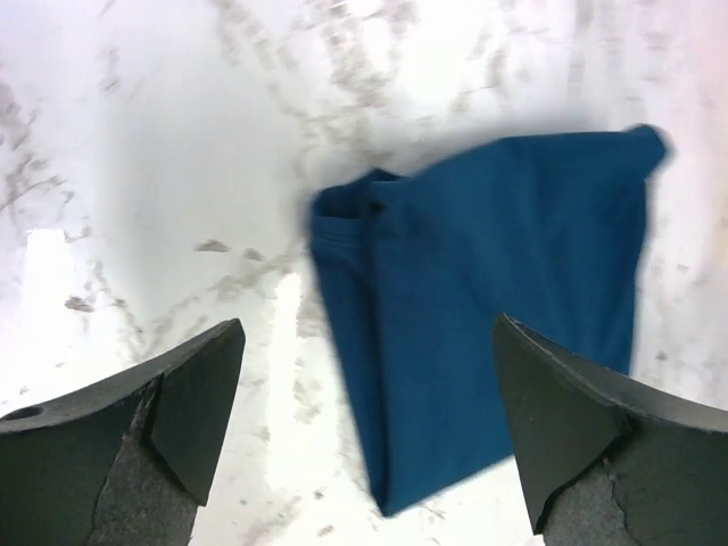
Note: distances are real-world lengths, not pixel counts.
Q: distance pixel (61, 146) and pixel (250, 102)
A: About 8.4 centimeters
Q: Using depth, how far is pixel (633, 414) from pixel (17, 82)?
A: About 23.4 centimeters
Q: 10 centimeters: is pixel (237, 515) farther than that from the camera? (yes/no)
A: Yes
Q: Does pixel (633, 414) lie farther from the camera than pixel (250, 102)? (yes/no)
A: No
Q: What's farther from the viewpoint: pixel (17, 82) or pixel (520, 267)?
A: Pixel (520, 267)
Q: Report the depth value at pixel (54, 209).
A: About 18.7 centimeters
